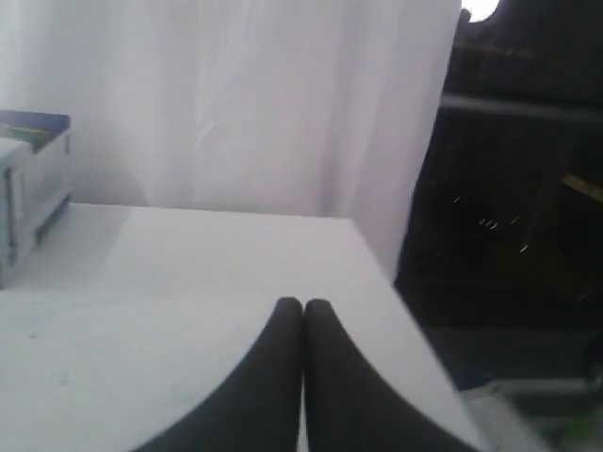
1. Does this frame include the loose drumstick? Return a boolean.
False
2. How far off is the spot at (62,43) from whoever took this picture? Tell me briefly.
602 millimetres.
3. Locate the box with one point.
(37,193)
